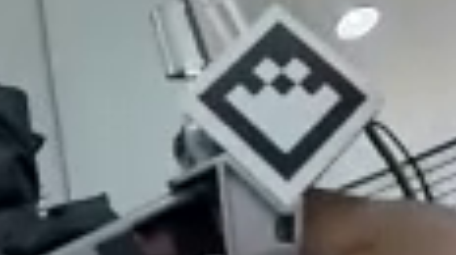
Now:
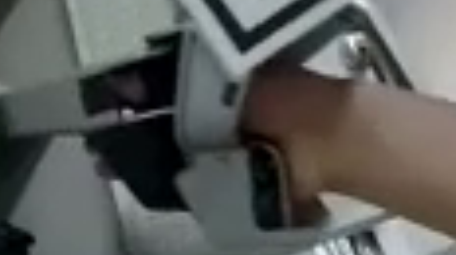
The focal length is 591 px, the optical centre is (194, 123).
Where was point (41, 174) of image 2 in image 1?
out of view
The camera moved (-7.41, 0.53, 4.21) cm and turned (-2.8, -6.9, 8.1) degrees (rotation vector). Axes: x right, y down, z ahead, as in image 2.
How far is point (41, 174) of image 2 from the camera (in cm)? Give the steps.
Match in image 1: out of view, so can't triangulate
Depth by eye ≈ 52.1 cm
